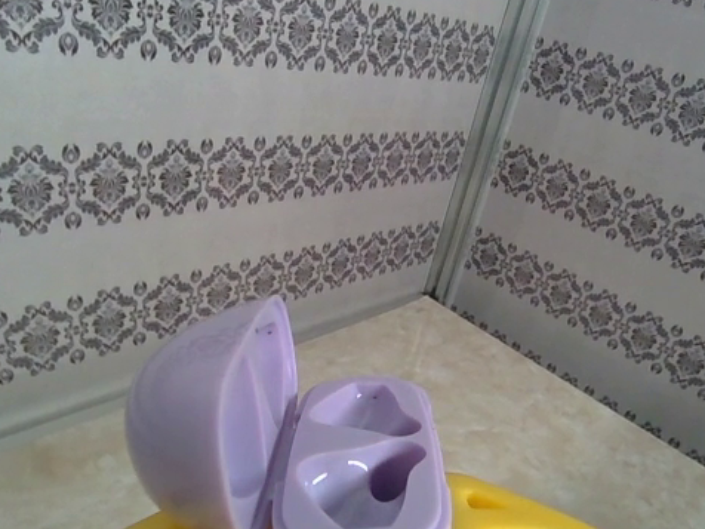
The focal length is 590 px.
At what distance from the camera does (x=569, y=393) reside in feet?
2.31

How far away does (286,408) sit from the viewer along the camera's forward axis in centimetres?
8.8

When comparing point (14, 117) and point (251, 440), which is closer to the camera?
point (251, 440)

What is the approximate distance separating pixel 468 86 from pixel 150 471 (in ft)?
2.52

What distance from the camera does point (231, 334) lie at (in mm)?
73

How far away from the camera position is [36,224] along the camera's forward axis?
1.482 feet

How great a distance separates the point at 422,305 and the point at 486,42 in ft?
1.18

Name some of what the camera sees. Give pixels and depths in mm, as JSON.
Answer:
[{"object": "corner post", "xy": [490, 123], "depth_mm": 800}]

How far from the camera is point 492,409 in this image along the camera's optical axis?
0.64m

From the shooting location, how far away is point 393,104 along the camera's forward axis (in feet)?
2.23

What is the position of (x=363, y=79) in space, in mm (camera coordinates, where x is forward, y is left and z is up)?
(629, -12, 197)

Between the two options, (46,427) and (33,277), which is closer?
(33,277)

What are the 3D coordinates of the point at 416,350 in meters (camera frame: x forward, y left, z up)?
(0.726, -0.081, -0.108)

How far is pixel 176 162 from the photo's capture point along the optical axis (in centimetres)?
51.5

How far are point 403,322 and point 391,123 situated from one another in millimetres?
259

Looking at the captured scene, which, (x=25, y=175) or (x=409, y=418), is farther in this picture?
(x=25, y=175)

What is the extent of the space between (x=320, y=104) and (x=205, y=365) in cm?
56.5

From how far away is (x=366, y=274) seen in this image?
0.79m
